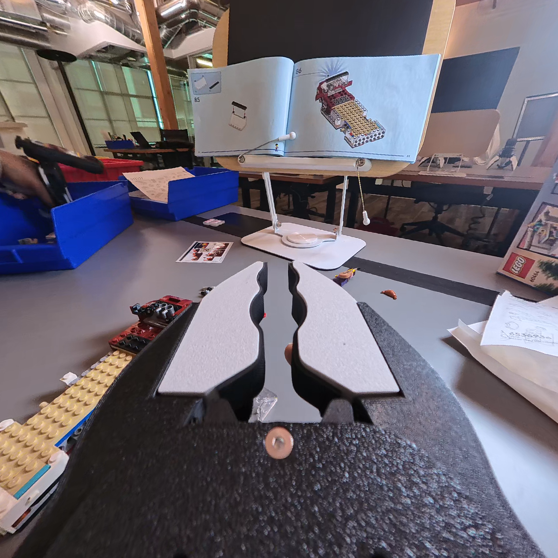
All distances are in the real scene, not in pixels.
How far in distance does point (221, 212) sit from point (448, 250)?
0.58 metres

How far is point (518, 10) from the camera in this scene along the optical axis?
4074 mm

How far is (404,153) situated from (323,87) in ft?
0.49

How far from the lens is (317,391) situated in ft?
0.23

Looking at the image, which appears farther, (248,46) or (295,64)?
(248,46)

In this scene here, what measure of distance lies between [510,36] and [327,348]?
7.31 meters

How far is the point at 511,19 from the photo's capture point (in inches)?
163.32

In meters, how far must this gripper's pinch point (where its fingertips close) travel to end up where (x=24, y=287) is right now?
0.43

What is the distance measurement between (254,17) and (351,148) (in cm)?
25.3

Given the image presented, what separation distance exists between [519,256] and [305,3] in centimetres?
47.1

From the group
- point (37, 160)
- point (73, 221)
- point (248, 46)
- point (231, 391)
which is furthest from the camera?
point (37, 160)

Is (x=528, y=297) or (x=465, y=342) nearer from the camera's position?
(x=465, y=342)

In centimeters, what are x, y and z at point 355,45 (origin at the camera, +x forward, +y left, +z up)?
(31.3, -10.2, 31.1)

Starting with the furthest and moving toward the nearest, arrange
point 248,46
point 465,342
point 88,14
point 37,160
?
point 88,14 → point 37,160 → point 248,46 → point 465,342

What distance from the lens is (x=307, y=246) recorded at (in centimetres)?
45.8

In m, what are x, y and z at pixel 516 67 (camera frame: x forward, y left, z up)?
(4.223, -4.275, 3.809)

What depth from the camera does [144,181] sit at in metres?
0.69

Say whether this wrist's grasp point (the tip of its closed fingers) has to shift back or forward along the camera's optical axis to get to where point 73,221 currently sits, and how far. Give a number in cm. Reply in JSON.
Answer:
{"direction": "forward", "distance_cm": 25.0}

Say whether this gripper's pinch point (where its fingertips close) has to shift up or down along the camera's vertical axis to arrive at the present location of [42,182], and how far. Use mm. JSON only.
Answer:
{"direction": "up", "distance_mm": 184}

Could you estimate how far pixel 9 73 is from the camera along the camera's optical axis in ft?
15.36

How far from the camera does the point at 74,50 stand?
459.3cm

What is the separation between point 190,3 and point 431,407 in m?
5.04

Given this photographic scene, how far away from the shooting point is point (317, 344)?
0.08 metres

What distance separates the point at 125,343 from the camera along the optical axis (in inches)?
8.56

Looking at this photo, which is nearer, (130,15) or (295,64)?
(295,64)

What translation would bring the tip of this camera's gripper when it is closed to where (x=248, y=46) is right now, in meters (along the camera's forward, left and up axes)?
(0.218, 0.046, 0.352)

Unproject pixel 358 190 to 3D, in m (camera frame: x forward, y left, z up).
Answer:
(1.657, -0.563, 0.624)
